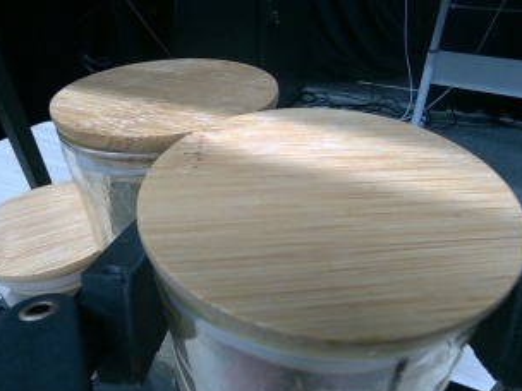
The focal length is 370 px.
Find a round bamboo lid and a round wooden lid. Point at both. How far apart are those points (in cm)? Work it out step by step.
Round bamboo lid: at (31, 244), depth ≈ 15.2 cm
Round wooden lid: at (127, 110), depth ≈ 9.9 cm
Difference in the image plane ≈ 7.3 cm
Depth difference = 15.2 - 9.9 = 5.3 cm
Distance = √(difference in the image plane² + depth difference²) = √(7.3² + 5.3²) = 9.0 cm
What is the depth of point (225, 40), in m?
1.495
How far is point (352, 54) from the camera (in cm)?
197.2
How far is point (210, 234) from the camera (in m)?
0.065
